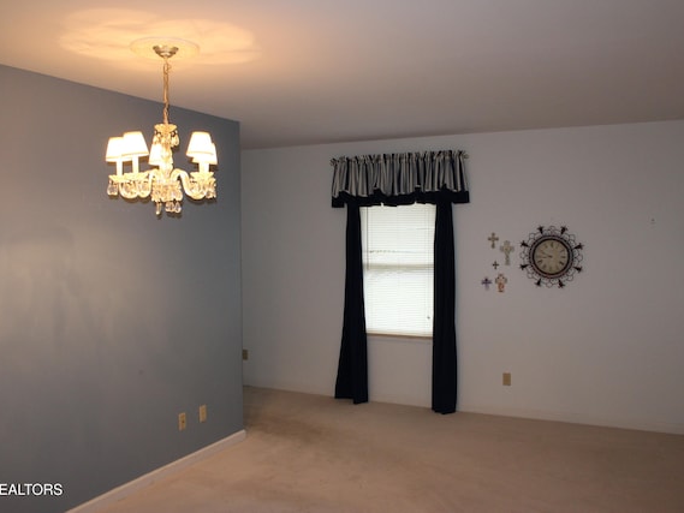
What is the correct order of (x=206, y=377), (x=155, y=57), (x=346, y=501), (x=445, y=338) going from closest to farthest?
(x=155, y=57) < (x=346, y=501) < (x=206, y=377) < (x=445, y=338)

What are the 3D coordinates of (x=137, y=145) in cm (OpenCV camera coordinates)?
(-84, -45, 250)

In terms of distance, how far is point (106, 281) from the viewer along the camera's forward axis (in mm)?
3725

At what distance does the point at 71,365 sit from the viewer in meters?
3.48

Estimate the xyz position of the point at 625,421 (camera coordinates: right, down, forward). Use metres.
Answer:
(2.35, 1.37, 5.07)

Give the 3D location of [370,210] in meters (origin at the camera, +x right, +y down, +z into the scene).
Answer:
(0.28, -0.44, 5.94)

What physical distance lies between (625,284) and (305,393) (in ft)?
10.4

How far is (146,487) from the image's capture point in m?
3.95

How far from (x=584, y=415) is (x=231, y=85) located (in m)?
3.93

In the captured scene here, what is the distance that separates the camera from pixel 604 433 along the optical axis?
4.95 m

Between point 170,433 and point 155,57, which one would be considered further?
point 170,433

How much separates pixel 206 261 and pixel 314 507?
1.91 m

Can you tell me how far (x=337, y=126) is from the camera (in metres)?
5.02

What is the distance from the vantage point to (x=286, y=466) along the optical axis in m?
4.29

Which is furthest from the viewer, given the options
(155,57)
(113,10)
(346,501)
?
(346,501)

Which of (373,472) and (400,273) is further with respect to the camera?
(400,273)

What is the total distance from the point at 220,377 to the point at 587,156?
11.5 ft

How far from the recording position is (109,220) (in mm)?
3743

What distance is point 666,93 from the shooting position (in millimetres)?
3887

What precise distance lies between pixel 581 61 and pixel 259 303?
427cm

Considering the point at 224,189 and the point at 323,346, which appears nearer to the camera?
the point at 224,189

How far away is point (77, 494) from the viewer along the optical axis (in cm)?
351

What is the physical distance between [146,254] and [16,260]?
3.10ft
